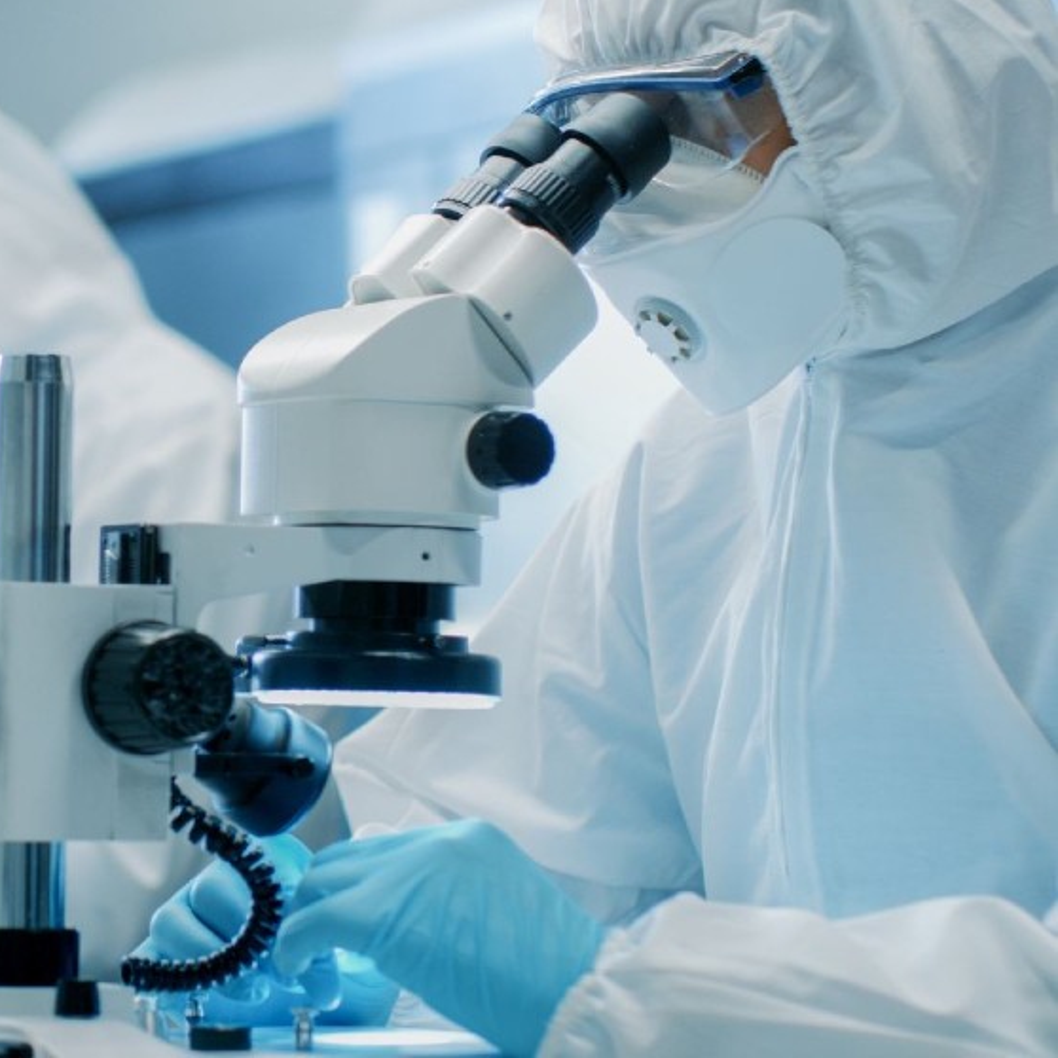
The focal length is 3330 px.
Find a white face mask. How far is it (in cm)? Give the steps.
Location: (729, 285)
Edges: (607, 294), (844, 273)
Span in pixels = sqrt((844 - 607)**2 + (294 - 273)**2) = 238 px
Physical span ~ 10.5 cm
Distance from the camera = focal length * physical span / span in pixels = 3330 * 10.5 / 238 = 146.9 cm
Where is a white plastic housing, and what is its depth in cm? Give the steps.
Location: (408, 380)
Edges: (245, 516), (564, 251)
Span in pixels = sqrt((564 - 245)**2 + (516 - 251)**2) = 415 px
Physical span ~ 16.2 cm
Distance from the camera = focal length * physical span / span in pixels = 3330 * 16.2 / 415 = 130.0 cm
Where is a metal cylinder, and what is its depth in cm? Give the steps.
Location: (31, 560)
Edges: (19, 924), (36, 355)
Span in pixels = sqrt((36 - 19)**2 + (924 - 355)**2) = 569 px
Physical span ~ 23.0 cm
Distance from the camera = focal length * physical span / span in pixels = 3330 * 23.0 / 569 = 134.6 cm
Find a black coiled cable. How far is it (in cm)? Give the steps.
Location: (249, 931)
Edges: (194, 990), (234, 827)
Span in pixels = sqrt((234 - 194)**2 + (990 - 827)**2) = 168 px
Physical span ~ 6.9 cm
Distance from the camera = focal length * physical span / span in pixels = 3330 * 6.9 / 168 = 136.8 cm
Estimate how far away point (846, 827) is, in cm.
150.3
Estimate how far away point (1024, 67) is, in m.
1.468
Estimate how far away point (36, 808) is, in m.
1.299
